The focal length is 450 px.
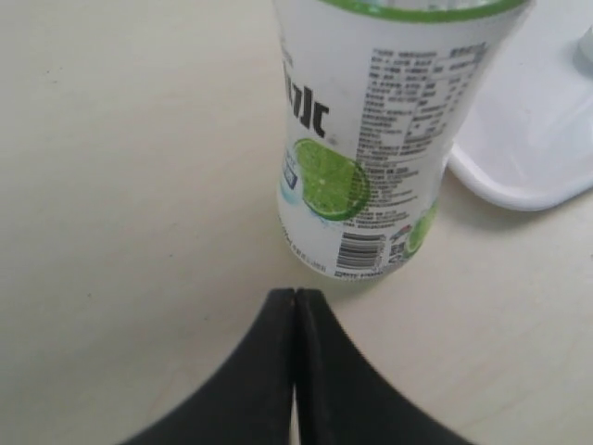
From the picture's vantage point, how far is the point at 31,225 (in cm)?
22.3

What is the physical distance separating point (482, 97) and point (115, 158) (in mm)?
213

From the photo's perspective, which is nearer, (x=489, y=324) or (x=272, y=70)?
(x=489, y=324)

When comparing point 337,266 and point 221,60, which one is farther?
point 221,60

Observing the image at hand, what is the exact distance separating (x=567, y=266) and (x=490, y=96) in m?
0.11

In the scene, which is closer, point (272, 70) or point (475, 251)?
point (475, 251)

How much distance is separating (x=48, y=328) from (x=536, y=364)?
20.3 cm

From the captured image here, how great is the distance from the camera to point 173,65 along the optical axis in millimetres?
290

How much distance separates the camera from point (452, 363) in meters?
0.19

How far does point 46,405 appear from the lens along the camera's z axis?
178 mm

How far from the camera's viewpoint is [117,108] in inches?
10.54

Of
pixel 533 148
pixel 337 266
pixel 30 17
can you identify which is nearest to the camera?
pixel 337 266

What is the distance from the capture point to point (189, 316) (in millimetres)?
198

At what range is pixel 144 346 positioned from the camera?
0.19 meters

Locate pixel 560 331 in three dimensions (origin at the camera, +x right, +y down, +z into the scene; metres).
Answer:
(0.113, 0.055, 0.195)

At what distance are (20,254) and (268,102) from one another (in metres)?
0.15

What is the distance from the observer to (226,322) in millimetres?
196

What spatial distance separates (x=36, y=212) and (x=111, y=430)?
0.11 metres

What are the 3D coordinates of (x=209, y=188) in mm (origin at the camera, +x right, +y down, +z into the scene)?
(-44, -7, 236)

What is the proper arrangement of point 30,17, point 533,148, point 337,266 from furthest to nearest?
point 30,17
point 533,148
point 337,266

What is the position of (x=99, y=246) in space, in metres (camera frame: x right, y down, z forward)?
(-0.092, 0.021, 0.217)

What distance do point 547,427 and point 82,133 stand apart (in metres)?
0.26

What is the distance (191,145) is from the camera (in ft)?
0.83
